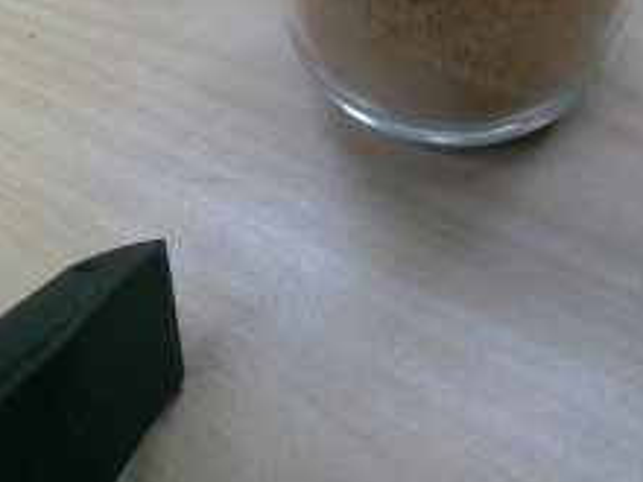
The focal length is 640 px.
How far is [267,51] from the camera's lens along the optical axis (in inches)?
6.77

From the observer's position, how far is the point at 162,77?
17.2 centimetres

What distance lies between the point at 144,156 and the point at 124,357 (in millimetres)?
83

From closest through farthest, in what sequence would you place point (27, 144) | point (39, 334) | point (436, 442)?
point (39, 334) → point (436, 442) → point (27, 144)

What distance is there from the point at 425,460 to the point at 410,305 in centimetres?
3.1

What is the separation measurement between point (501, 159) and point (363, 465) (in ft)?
0.246

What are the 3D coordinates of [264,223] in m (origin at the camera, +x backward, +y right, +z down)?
(-0.147, -0.012, -0.004)

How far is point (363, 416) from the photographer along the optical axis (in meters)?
0.124

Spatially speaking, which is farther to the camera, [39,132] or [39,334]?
[39,132]

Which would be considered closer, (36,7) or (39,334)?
(39,334)

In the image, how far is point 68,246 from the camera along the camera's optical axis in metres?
0.151

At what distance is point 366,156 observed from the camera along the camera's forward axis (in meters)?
0.152

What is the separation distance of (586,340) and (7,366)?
0.101m

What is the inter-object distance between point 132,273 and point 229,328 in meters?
0.051

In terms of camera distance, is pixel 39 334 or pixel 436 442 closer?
pixel 39 334

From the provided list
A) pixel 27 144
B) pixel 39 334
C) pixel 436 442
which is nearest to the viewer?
pixel 39 334

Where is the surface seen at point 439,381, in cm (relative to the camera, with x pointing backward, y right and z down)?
(-12.5, 2.4, 2.8)

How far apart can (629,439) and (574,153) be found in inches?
2.60

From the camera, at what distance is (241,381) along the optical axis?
0.131 m

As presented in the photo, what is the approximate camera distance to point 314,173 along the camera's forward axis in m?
0.152

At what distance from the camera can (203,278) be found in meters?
0.143

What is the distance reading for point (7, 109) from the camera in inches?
6.78

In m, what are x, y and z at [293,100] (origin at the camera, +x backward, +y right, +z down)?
(-0.163, -0.006, -0.035)
